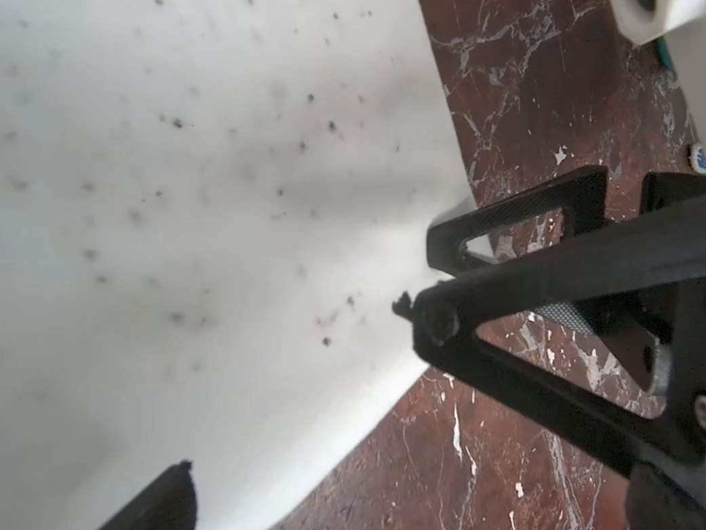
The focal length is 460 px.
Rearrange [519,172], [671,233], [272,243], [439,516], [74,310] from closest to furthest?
[671,233] → [74,310] → [272,243] → [439,516] → [519,172]

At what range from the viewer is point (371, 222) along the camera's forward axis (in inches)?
6.61

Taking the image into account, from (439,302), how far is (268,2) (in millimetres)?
101

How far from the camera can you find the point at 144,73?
0.393 ft

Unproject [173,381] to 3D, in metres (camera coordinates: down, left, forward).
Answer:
(0.028, 0.047, 0.132)

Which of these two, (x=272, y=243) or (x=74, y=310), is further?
(x=272, y=243)

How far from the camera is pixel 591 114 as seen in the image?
28.0 cm

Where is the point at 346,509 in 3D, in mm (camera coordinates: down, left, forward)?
(83, 1, 175)

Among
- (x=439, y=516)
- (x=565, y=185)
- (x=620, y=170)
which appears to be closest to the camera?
(x=565, y=185)

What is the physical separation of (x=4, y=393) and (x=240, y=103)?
85mm

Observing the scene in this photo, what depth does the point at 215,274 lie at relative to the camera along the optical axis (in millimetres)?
134

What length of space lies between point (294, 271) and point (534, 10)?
207 millimetres

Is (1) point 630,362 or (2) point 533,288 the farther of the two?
(1) point 630,362

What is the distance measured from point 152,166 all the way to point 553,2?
248 mm

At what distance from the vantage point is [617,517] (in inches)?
11.71

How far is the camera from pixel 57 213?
11.3cm

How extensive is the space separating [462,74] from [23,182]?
6.76 inches

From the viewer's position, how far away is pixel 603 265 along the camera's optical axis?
0.288 feet

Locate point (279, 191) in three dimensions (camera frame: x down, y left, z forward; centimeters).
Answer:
(-2.2, 2.2, 14.4)

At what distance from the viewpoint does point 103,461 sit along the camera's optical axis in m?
0.125

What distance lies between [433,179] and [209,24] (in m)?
0.101

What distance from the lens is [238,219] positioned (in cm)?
13.6
